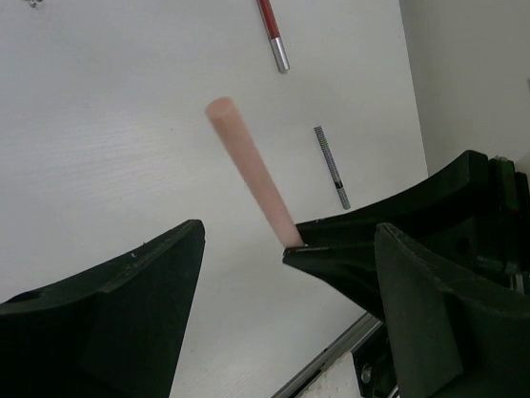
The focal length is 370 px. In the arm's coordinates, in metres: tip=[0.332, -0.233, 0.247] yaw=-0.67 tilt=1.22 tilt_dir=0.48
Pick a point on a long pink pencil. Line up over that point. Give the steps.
Long pink pencil: at (223, 114)
Going straight down, the gripper lands at: (88, 232)
Error right in the picture ≈ -0.016 m, after correcting for the viewing angle (in raw pixels, the point is right of the landing spot)
Error up in the picture ≈ 0.049 m
Picture right, in the arm's axes = (cos(yaw), sin(yaw)) = (cos(-0.67), sin(-0.67)) = (0.784, -0.621)
Picture up, in the arm's axes = (-sin(yaw), cos(yaw)) = (0.621, 0.784)
Move = error right × picture right + error up × picture up = -0.016 × (0.784, -0.621) + 0.049 × (0.621, 0.784) = (0.018, 0.048) m
Goal = tip + move = (0.332, -0.233) + (0.018, 0.048) = (0.350, -0.185) m
Distance to move = √(0.018² + 0.048²) = 0.051 m
Lined up before moving (within 0.02 m)? 0.051 ≥ 0.02, so no
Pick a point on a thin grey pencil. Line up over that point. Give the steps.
Thin grey pencil: at (318, 130)
Going straight down, the gripper lands at: (88, 232)
Error right in the picture ≈ 0.271 m
Error up in the picture ≈ 0.144 m
Picture right, in the arm's axes = (cos(yaw), sin(yaw)) = (cos(-0.67), sin(-0.67)) = (0.784, -0.621)
Picture up, in the arm's axes = (-sin(yaw), cos(yaw)) = (0.621, 0.784)
Move = error right × picture right + error up × picture up = 0.271 × (0.784, -0.621) + 0.144 × (0.621, 0.784) = (0.302, -0.055) m
Goal = tip + move = (0.332, -0.233) + (0.302, -0.055) = (0.634, -0.288) m
Distance to move = √(0.302² + (-0.055)²) = 0.307 m
Lined up before moving (within 0.02 m)? 0.307 ≥ 0.02, so no
